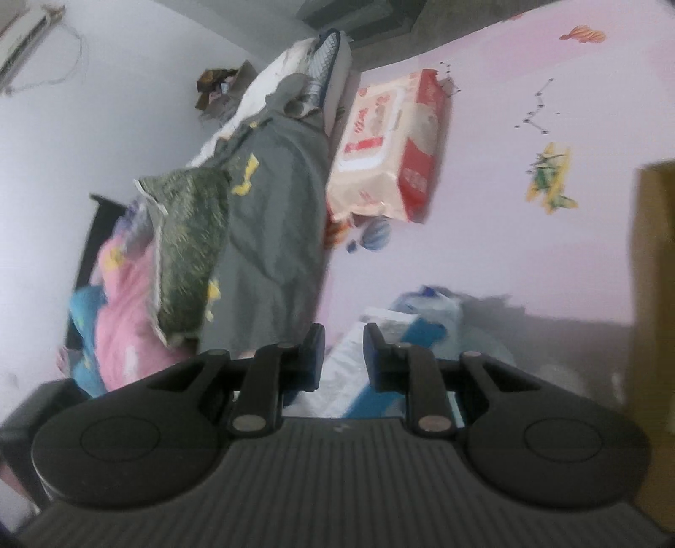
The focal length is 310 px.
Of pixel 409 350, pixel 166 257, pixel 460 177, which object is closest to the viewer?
pixel 409 350

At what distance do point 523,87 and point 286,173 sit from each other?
31.6 cm

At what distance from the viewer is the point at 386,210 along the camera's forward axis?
0.327 meters

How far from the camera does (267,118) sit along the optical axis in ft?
1.435

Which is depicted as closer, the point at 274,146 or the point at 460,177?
the point at 460,177

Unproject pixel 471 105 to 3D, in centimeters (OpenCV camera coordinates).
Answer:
(14.1, -17.1, 29.3)

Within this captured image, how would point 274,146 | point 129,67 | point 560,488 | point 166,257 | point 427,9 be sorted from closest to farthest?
point 560,488 → point 274,146 → point 166,257 → point 427,9 → point 129,67

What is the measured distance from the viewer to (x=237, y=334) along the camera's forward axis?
1.267 feet

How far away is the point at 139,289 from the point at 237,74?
2.293m

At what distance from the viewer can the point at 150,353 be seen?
19.29 inches

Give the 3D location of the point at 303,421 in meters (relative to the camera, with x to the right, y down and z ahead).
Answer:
(-0.008, 0.033, 0.059)

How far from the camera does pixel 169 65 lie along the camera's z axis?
1.998m

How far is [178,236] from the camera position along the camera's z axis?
1.895ft

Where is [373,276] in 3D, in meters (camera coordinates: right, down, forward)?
(0.033, 0.016, 0.330)

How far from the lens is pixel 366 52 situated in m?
1.449

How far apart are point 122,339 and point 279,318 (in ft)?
1.430

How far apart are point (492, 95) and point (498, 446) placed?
13.29 inches

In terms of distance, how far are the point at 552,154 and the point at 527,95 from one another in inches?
3.11

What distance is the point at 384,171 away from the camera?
0.989ft

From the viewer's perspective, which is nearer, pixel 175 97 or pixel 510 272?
pixel 510 272

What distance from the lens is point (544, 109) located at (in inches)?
8.92

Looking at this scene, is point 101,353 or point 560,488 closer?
point 560,488

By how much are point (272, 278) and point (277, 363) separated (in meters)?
0.318
